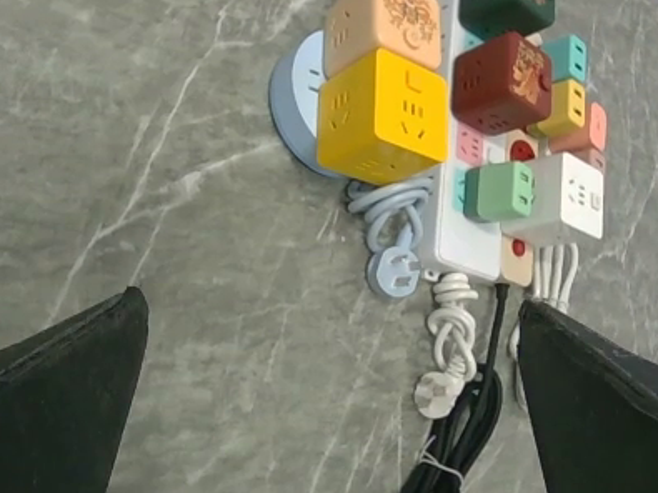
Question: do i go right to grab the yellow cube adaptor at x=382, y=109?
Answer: yes

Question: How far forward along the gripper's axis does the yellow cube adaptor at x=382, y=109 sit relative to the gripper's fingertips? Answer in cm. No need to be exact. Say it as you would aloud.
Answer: twenty-one centimetres

